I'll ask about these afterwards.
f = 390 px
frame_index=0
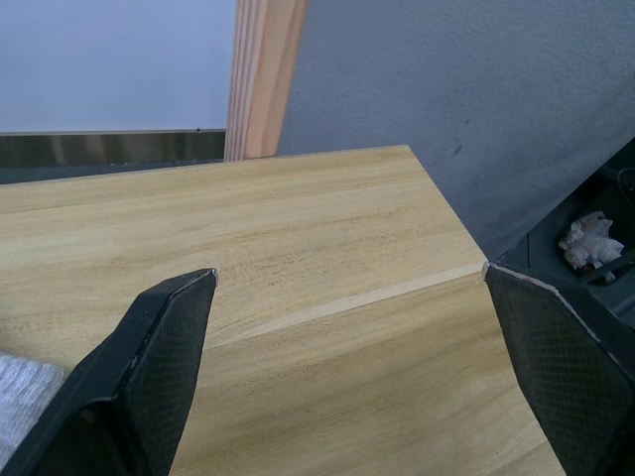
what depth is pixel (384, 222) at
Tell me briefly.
The photo places pixel (384, 222) at a depth of 23.7 cm.
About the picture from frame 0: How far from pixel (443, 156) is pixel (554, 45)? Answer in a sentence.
Taking depth into account, pixel (554, 45) and pixel (443, 156) are 18.1 cm apart.
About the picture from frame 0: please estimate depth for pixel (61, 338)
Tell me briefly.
The depth of pixel (61, 338) is 15.6 cm.
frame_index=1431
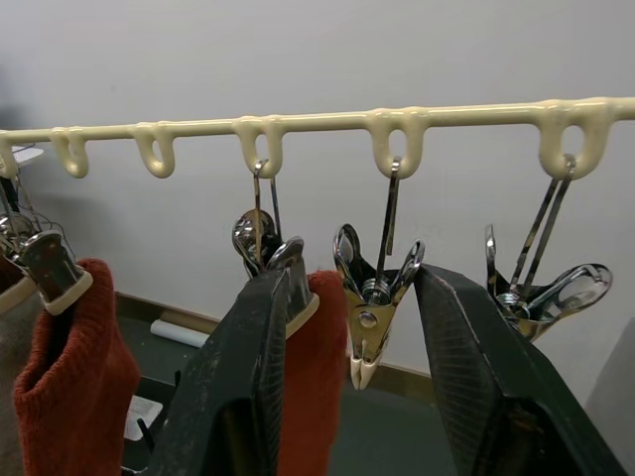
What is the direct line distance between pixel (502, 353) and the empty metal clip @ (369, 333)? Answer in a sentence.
The actual distance between pixel (502, 353) and the empty metal clip @ (369, 333) is close to 6.4 cm.
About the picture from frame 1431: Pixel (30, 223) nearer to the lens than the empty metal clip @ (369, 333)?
No.
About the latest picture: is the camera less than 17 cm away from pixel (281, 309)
Yes.
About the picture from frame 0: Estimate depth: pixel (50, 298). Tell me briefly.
The depth of pixel (50, 298) is 16.4 cm.
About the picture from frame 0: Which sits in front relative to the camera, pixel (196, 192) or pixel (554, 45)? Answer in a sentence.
In the comparison between pixel (196, 192) and pixel (554, 45), the closer to the camera is pixel (196, 192).
